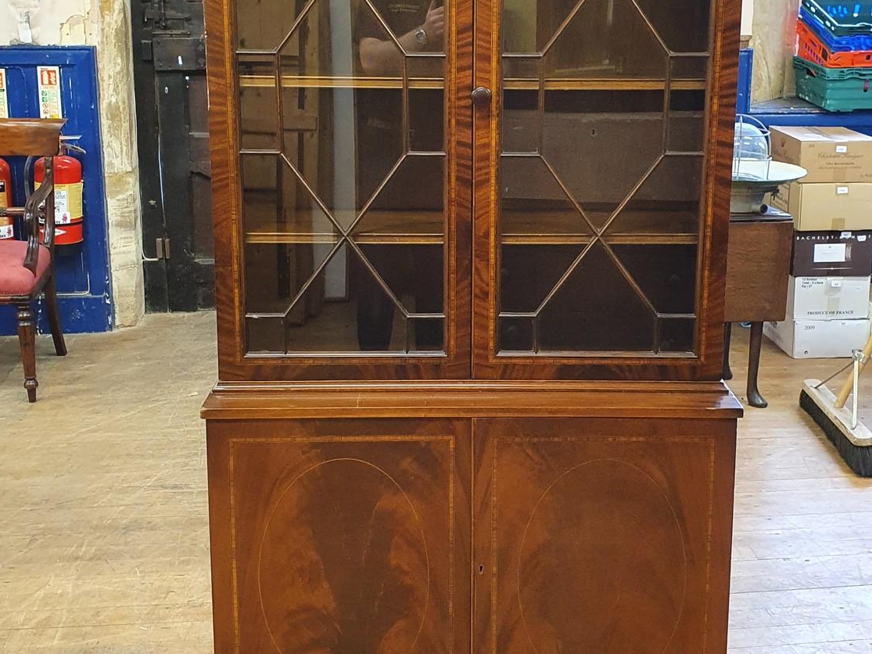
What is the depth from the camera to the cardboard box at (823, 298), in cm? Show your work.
Edge pixels: (787, 298), (869, 298)
Actual size across the line of sight: about 35.5 cm
Apparent size = 869 - 787 = 82 px
Focal length: about 1200 px
Distance = focal length * actual size / apparent size = 1200 * 35.5 / 82 = 519.5 cm
